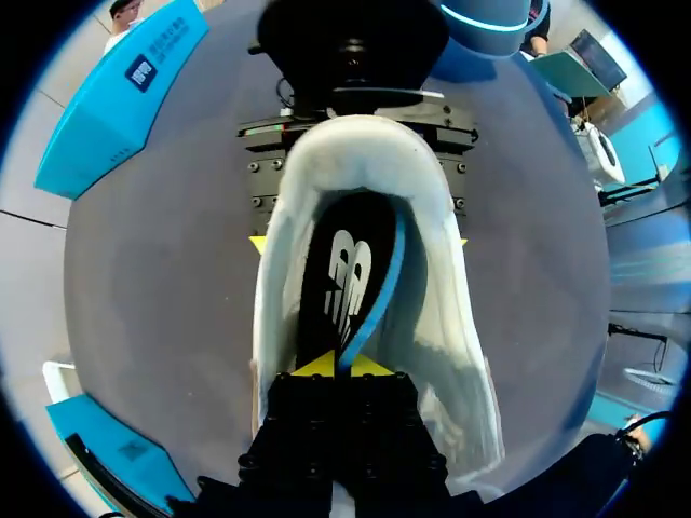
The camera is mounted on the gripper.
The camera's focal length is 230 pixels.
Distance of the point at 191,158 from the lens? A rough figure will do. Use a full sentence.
Looking through the camera, the point at 191,158 is about 18cm away.

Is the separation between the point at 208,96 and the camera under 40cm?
Yep

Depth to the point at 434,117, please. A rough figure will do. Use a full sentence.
Seen from the camera, the point at 434,117 lies at a depth of 9cm.

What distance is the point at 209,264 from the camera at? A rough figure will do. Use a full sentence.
The point at 209,264 lies at roughly 17cm from the camera.

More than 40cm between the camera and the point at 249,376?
Nope

